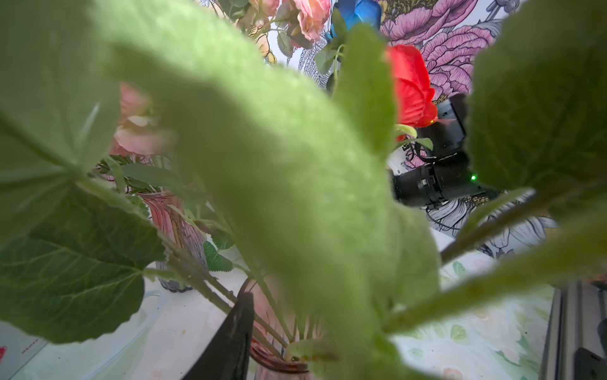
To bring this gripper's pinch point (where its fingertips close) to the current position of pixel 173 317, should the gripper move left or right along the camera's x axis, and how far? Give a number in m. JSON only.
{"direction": "left", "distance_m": 0.225}

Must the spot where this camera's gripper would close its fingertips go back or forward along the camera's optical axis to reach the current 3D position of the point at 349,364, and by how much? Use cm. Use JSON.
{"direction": "back", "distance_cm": 3.1}

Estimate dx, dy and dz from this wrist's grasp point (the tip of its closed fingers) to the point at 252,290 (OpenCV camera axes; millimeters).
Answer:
(-41, 41, 100)

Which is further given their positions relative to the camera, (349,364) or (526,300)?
(526,300)

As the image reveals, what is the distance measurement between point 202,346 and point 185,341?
0.105ft

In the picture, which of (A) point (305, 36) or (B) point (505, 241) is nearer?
(A) point (305, 36)

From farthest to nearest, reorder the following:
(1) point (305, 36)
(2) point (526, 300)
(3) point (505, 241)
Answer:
(3) point (505, 241), (2) point (526, 300), (1) point (305, 36)

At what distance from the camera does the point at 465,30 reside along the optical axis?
1.743ft

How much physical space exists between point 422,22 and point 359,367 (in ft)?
2.569

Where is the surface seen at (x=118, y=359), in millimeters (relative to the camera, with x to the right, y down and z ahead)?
(-275, 255, 329)

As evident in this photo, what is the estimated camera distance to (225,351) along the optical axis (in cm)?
6.4

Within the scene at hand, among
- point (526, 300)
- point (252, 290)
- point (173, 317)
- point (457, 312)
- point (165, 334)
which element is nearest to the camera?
point (457, 312)

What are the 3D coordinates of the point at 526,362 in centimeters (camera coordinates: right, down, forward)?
(36.5, 26.5, 33.8)

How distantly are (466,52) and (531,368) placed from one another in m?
0.620

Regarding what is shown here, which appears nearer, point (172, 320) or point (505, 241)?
point (172, 320)

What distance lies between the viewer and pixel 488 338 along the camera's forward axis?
36.7 centimetres

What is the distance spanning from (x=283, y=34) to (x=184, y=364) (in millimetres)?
470

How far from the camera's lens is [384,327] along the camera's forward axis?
2.68 inches

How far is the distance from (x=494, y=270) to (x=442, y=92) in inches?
27.36

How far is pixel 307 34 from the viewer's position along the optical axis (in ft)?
0.867

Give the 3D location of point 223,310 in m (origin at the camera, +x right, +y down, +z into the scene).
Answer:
(-0.047, 0.077, 0.138)

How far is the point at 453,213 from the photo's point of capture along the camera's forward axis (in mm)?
639

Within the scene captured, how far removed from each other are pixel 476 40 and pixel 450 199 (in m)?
0.470

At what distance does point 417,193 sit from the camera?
1.042 feet

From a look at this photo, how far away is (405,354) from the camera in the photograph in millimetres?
343

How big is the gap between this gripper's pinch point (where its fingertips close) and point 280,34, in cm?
30.4

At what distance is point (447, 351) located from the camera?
348 mm
